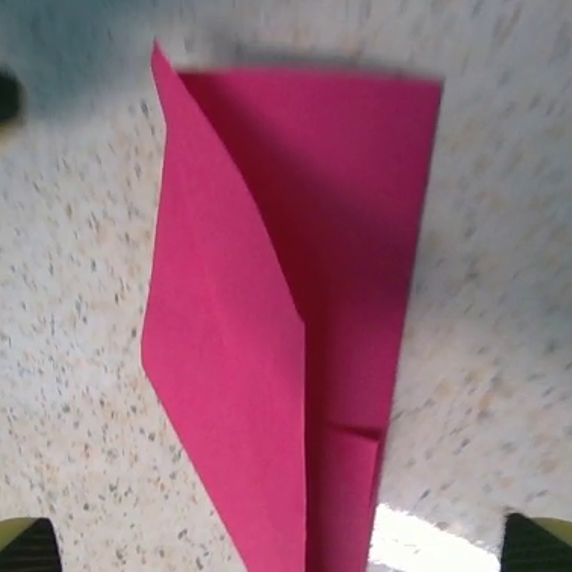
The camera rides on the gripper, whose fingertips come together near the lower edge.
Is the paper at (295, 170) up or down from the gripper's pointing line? up
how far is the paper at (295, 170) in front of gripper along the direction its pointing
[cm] 11.0
